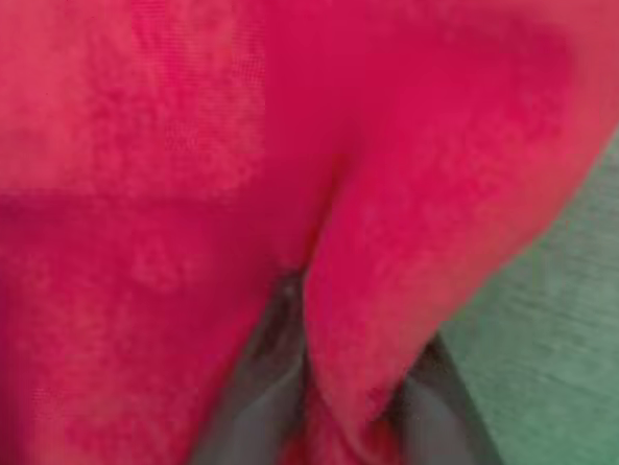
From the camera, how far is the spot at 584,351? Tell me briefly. The camera is 7.8 centimeters from the spot at 584,351.
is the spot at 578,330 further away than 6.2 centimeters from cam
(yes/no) yes
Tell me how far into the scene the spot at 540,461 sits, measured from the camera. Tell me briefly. The depth is 8.2 centimeters.
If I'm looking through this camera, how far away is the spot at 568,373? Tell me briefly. About 7.9 centimeters.
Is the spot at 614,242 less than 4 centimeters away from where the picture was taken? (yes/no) no
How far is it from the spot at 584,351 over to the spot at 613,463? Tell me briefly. Close to 1.8 centimeters.
